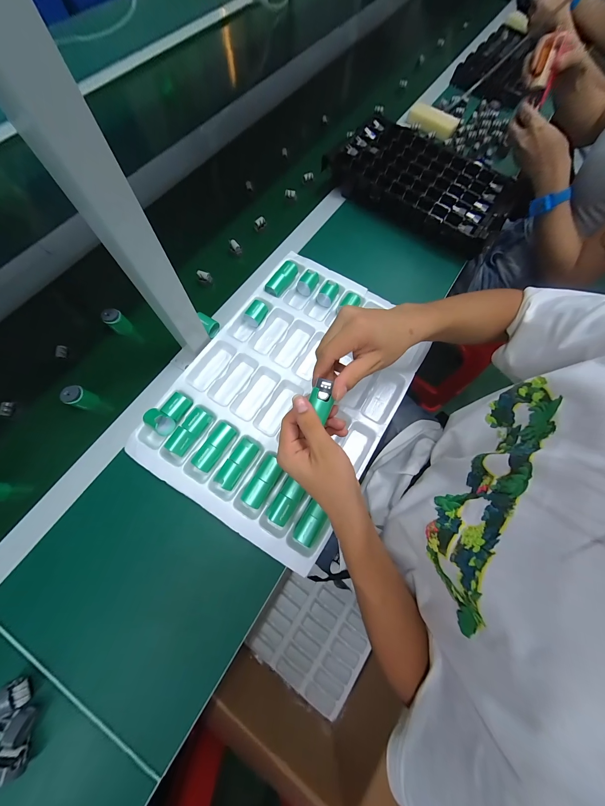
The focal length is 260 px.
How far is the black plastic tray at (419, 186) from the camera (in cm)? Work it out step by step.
Opposite edges: (342, 144), (502, 225)
Actual size ≈ 39.0 cm
Size in pixels = sqrt((502 - 342)^2 + (225 - 144)^2) = 179 px
Distance from the camera = focal length * actual size / size in pixels = 260 * 39.0 / 179 = 56.6 cm
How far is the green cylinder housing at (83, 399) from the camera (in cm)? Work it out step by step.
Opposite edges: (60, 391), (101, 404)
Actual size ≈ 6.7 cm
Size in pixels = sqrt((101 - 60)^2 + (404 - 391)^2) = 43 px
Distance from the camera = focal length * actual size / size in pixels = 260 * 6.7 / 43 = 40.5 cm
